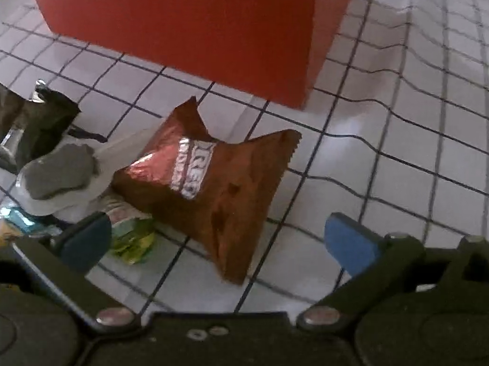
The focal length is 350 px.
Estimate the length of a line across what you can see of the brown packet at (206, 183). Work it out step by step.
Real size ≈ 7.6 cm
Endpoints: (140, 157), (268, 208)
Apparent size = √((268 − 140)² + (208 − 157)²) = 138 px
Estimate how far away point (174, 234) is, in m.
0.205
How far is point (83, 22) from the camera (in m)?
0.291
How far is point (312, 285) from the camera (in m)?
0.180
